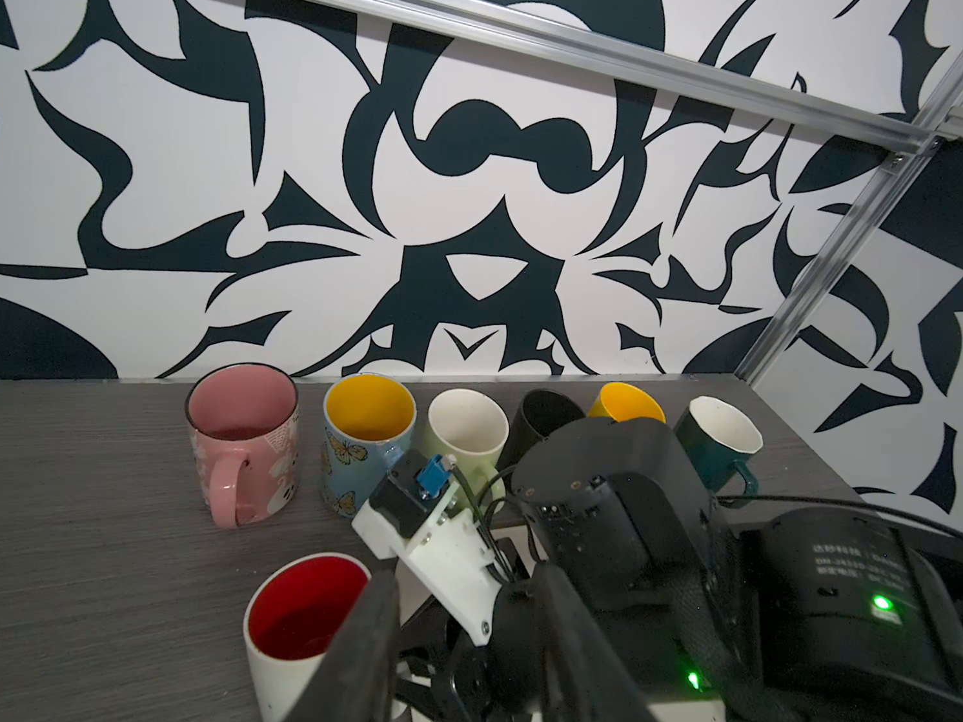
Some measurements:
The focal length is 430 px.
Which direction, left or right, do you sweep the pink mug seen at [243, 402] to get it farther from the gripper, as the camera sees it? Left.
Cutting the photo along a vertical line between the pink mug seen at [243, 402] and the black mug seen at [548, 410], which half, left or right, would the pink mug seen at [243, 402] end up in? Left.
